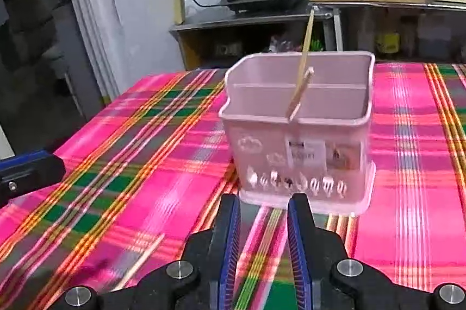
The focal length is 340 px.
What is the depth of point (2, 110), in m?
2.374
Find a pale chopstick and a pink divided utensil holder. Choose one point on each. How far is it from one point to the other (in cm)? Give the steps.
Pale chopstick: at (155, 243), depth: about 33.5 cm
Pink divided utensil holder: at (316, 155), depth: about 30.7 cm
Offset in the image plane: about 19.5 cm
Depth offset = 33.5 - 30.7 = 2.8 cm
Total distance = sqrt(offset in the image plane^2 + depth offset^2) = sqrt(19.5^2 + 2.8^2) = 19.7 cm
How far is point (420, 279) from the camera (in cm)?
24.1
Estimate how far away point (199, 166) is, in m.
0.449
